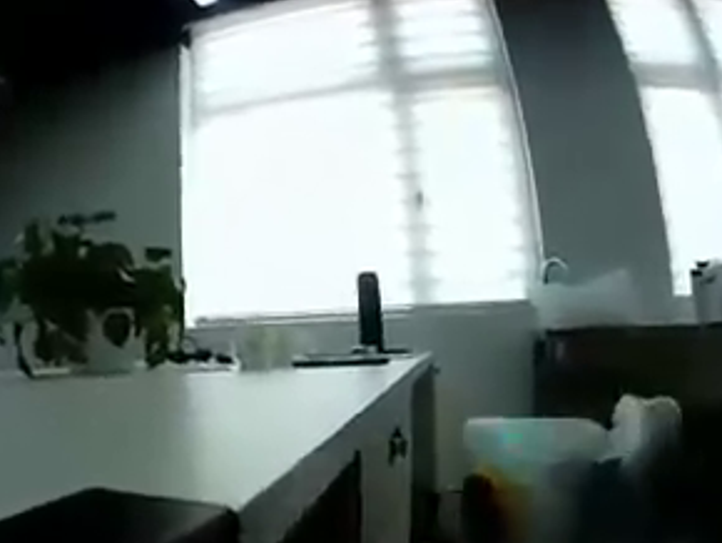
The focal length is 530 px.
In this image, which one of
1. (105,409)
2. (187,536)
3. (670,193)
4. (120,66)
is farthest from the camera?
(120,66)

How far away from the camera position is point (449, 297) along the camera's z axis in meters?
2.44

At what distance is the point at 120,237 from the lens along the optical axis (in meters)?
2.69

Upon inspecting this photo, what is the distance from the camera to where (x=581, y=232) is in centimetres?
235.5

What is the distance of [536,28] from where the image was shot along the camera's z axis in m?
2.52

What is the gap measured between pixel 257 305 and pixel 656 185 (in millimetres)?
2126

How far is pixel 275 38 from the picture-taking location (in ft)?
9.07

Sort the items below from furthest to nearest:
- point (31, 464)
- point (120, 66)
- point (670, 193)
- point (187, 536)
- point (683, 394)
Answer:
point (120, 66) → point (670, 193) → point (683, 394) → point (31, 464) → point (187, 536)

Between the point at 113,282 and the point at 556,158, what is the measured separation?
7.117 ft

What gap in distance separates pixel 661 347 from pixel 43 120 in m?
3.52

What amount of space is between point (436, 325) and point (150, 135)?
6.085ft

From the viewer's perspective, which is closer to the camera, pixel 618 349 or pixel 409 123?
pixel 618 349

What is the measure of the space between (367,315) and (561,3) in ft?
7.42

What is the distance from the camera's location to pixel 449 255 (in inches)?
97.05

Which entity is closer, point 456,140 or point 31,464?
point 31,464

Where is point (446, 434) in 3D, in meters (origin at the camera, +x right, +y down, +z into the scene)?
(0.405, 0.712, 2.268)

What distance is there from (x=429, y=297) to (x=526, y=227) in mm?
582

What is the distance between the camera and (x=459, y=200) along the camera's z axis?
8.183 ft

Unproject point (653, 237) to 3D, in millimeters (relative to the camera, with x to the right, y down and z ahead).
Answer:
(1454, -206, 2300)

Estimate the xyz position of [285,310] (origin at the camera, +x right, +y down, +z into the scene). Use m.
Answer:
(-0.370, 0.188, 2.548)

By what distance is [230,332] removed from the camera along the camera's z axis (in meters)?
2.52

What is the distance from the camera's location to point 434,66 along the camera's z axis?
260.6cm

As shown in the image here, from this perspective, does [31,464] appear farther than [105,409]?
No
